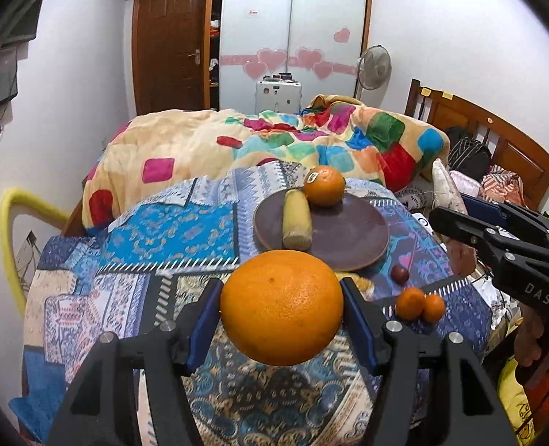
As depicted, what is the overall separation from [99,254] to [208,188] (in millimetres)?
327

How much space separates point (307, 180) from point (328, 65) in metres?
2.046

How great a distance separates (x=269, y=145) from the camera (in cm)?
68.3

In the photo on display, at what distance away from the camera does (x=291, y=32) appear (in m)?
1.468

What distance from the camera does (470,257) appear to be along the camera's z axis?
0.363ft

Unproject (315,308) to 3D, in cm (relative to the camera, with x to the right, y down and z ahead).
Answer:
(1.7, 3.5, 8.7)

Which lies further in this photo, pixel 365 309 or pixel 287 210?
pixel 287 210

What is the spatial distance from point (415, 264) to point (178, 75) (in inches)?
106.48

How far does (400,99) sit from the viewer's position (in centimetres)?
144.2

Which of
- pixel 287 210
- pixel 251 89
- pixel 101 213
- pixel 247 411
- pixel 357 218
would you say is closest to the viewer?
pixel 247 411

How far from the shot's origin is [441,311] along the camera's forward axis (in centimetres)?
18.2

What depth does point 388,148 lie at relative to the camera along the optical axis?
0.675m

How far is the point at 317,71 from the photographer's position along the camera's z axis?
1.751m

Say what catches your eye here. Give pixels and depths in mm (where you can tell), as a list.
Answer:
- dark round fruit (400, 274): 243 mm
- orange (324, 186): 332 mm
- wooden headboard (493, 142)
- brown plate (347, 234): 312 mm
- colourful blanket (281, 142): 696 mm

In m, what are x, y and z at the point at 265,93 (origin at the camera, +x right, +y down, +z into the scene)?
(-0.079, -0.998, 1.535)

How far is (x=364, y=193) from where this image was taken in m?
0.395

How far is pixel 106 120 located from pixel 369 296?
2.389m
